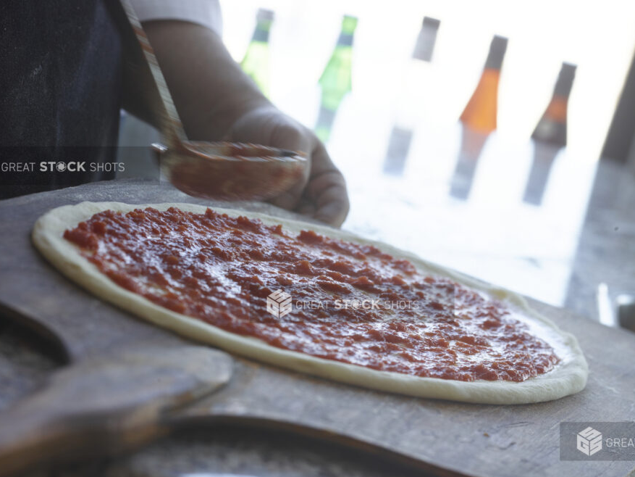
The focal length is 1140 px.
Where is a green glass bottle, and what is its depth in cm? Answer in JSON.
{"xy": [336, 77], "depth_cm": 121.8}
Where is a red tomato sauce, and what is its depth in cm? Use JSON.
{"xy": [323, 276], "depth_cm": 72.1}
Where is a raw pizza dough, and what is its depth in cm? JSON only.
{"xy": [307, 364], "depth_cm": 62.3}
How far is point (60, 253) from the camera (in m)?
0.632
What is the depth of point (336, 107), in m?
1.231
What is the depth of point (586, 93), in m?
1.715
